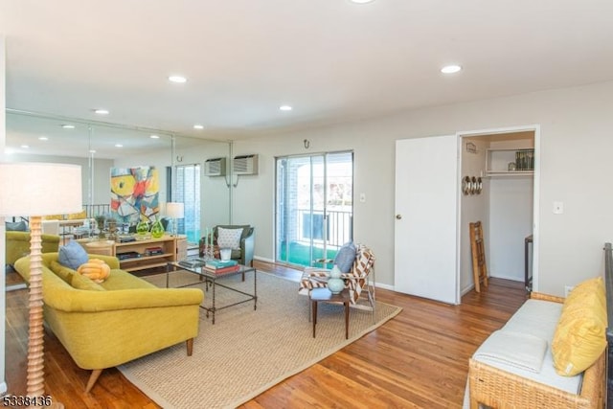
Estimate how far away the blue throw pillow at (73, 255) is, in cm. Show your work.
Opposite edges: (60, 264), (83, 247)
Real size ≈ 28.1 cm
Size in the image = √((83 − 60)² + (264 − 247)²) = 29 px
Focal length ≈ 340 px
Depth = focal length × real size ÷ size in the image = 340 × 28.1 ÷ 29 = 329.4 cm
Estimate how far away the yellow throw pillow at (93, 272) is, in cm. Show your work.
Opposite edges: (82, 264), (108, 277)
Real size ≈ 28.9 cm
Size in the image = √((108 − 82)² + (277 − 264)²) = 29 px
Depth = focal length × real size ÷ size in the image = 340 × 28.9 ÷ 29 = 338.8 cm
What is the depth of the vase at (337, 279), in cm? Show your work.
Opposite edges: (333, 265), (341, 291)
Real size ≈ 27.2 cm
Size in the image = √((341 − 333)² + (291 − 265)²) = 27 px
Depth = focal length × real size ÷ size in the image = 340 × 27.2 ÷ 27 = 342.5 cm
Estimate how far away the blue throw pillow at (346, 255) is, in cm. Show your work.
Opposite edges: (353, 242), (340, 270)
Real size ≈ 32.6 cm
Size in the image = √((353 − 340)² + (270 − 242)²) = 31 px
Depth = focal length × real size ÷ size in the image = 340 × 32.6 ÷ 31 = 357.5 cm
